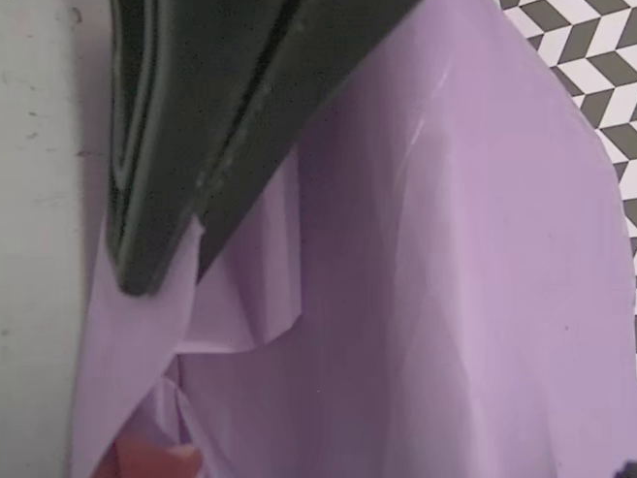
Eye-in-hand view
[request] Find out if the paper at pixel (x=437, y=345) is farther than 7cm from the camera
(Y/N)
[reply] Y
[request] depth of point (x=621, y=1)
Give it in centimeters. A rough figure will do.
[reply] 50
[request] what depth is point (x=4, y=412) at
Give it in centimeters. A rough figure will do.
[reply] 12
